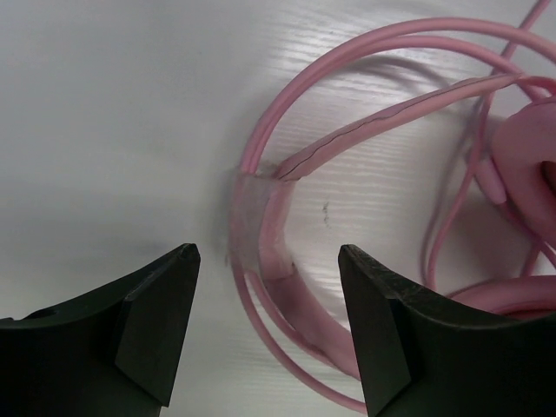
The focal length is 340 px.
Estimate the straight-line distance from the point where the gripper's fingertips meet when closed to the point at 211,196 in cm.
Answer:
5.2

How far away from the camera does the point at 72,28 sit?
0.159m

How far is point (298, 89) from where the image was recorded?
17.7 centimetres

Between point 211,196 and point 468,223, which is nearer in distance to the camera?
point 211,196

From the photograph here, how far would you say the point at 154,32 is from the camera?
6.46 inches

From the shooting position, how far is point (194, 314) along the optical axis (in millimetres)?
194

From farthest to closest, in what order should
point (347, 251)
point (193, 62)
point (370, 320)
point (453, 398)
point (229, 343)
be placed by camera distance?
1. point (229, 343)
2. point (193, 62)
3. point (347, 251)
4. point (370, 320)
5. point (453, 398)

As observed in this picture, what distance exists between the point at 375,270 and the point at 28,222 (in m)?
0.174

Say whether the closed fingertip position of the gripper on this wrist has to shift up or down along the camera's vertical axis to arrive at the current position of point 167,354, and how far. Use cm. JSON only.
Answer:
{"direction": "down", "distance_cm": 3.0}

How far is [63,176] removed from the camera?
0.171 m

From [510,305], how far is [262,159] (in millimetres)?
170

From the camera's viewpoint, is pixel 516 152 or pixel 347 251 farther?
pixel 516 152

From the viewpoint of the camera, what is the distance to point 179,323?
4.90 inches

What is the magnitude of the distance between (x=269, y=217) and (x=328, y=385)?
124 mm

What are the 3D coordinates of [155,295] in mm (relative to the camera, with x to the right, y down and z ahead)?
(-38, 25, 102)

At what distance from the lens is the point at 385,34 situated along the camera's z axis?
176 millimetres

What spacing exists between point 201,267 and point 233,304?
29 millimetres

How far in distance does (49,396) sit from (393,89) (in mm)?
189

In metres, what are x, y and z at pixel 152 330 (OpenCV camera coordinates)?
(-0.038, 0.034, 0.099)

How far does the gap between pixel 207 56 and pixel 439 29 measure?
0.124 m

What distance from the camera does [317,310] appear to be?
7.18 inches

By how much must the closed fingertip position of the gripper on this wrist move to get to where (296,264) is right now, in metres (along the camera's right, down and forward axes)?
(0.015, 0.013, 0.047)

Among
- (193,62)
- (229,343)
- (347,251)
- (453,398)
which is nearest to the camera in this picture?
(453,398)

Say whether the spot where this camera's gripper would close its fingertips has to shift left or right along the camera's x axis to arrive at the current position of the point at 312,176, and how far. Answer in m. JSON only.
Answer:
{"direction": "right", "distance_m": 0.023}

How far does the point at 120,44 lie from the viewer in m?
0.163

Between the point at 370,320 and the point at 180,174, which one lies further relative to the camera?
the point at 180,174

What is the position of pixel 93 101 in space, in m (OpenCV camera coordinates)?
(-0.093, -0.055, 0.167)
